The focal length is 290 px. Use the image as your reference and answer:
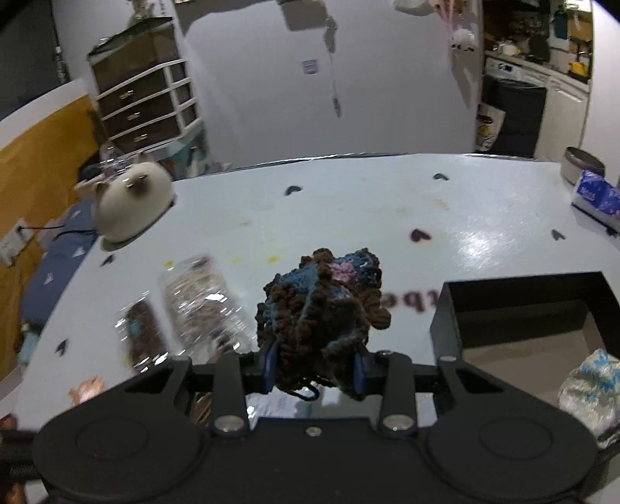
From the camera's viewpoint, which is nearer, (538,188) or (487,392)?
(487,392)

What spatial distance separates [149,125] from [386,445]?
3.685 feet

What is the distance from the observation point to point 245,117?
3.384 ft

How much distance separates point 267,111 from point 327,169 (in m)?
0.706

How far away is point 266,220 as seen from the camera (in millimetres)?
423

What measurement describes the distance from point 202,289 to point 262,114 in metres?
0.972

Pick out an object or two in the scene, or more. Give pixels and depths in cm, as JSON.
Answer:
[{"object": "black box", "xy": [446, 322], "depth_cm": 20.8}]

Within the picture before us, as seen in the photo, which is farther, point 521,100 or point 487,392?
point 521,100

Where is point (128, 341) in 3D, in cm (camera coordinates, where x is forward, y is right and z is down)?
(29.5, -23.3, 9.0)

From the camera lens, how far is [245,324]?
29.8cm

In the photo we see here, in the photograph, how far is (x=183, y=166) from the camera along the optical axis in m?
0.910

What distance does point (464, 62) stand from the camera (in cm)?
78.1

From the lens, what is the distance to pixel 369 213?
15.88 inches

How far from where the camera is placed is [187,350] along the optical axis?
25.5cm

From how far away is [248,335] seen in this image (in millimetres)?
279

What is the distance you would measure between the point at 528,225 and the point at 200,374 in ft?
1.493

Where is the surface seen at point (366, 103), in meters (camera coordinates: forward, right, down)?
(0.971, 0.193, -0.640)

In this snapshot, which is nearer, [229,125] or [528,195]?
[528,195]
